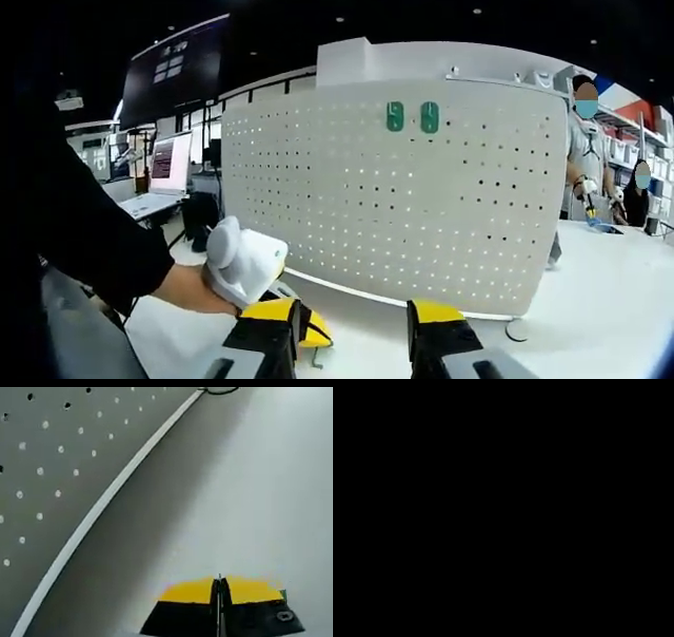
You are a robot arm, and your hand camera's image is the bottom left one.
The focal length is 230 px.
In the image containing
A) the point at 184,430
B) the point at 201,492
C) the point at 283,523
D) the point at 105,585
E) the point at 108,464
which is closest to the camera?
the point at 283,523

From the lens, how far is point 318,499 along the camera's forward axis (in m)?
0.150

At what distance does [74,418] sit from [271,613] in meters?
0.196

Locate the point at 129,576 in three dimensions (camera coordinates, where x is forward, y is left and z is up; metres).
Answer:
(0.173, 0.029, -0.049)

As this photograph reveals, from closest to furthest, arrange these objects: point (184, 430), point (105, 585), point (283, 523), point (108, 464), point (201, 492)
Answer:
point (283, 523) < point (105, 585) < point (201, 492) < point (108, 464) < point (184, 430)

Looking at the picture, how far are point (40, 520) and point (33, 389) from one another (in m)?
0.103

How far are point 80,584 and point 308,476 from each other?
0.698ft

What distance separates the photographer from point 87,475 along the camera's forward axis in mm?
208

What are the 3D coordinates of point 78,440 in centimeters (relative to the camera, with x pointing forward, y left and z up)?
(18.9, 8.1, 5.9)

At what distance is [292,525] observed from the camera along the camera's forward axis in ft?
0.483

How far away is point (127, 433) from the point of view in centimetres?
23.5

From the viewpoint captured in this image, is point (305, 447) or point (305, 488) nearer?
point (305, 488)

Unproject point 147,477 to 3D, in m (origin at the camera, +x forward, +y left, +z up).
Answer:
(0.239, 0.020, 0.035)

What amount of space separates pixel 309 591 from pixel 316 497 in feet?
0.251

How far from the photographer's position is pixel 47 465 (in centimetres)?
17.2

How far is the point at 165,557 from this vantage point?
17.3cm

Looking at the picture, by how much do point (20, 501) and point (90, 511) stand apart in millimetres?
76

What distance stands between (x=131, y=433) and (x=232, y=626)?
0.717 feet

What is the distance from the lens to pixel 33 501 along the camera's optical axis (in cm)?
16.8

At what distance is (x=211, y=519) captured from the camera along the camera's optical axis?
178 mm

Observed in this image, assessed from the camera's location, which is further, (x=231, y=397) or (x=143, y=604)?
(x=231, y=397)

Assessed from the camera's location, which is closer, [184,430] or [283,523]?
[283,523]

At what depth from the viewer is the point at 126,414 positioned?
0.741 feet
